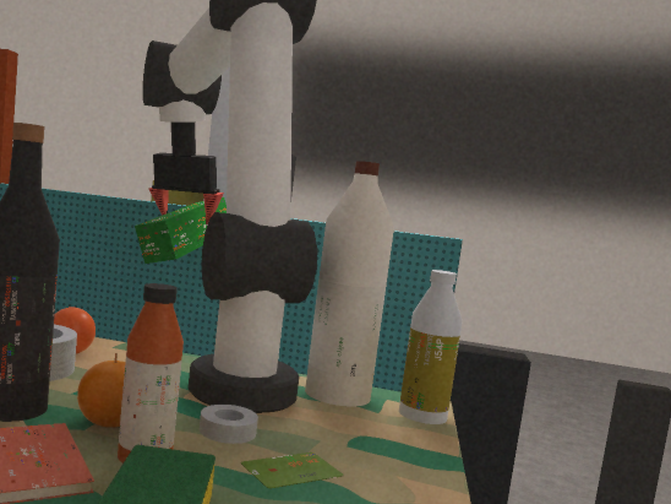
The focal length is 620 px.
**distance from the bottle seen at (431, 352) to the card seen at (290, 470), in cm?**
26.0 centimeters

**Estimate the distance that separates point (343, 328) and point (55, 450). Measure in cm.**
38.0 centimeters

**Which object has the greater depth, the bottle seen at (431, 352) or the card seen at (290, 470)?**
the bottle

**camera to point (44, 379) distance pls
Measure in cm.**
62.1 centimeters

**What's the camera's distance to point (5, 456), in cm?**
50.1 centimeters

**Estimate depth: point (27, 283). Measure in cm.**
58.7 centimeters

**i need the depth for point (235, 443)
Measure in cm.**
63.3 centimeters

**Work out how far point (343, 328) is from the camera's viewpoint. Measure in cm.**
79.4 centimeters

